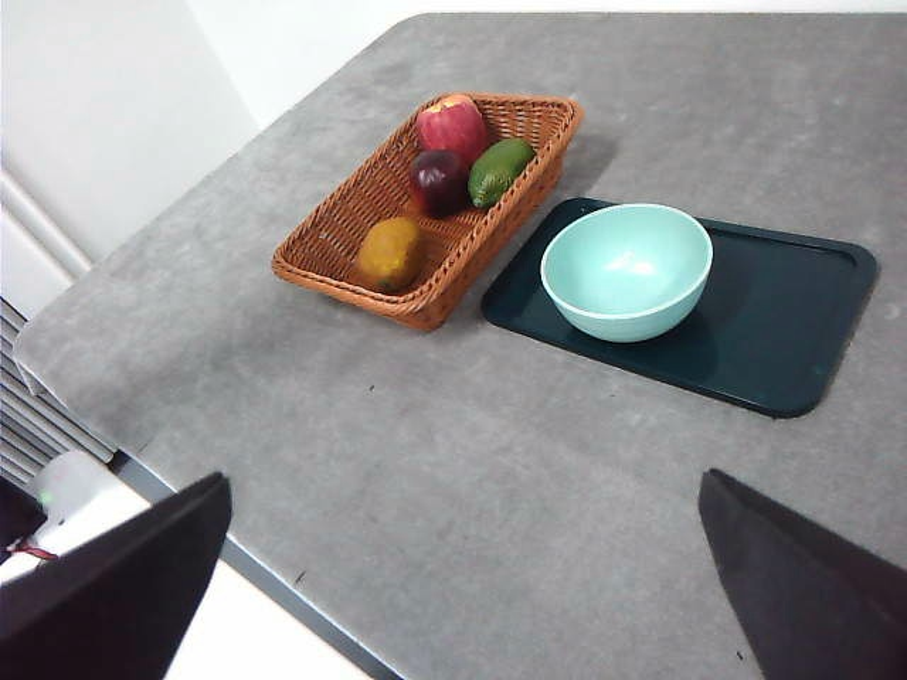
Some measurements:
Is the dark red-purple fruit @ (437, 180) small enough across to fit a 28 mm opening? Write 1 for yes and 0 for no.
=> 0
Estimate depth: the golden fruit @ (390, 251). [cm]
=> Roughly 54.6 cm from the viewpoint.
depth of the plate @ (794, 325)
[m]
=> Approximately 0.446 m.
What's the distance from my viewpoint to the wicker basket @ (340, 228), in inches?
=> Approximately 24.6 in.
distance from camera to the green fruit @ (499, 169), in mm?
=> The camera is 579 mm from the green fruit @ (499, 169).
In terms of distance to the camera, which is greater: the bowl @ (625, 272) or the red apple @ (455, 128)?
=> The red apple sits farther back.
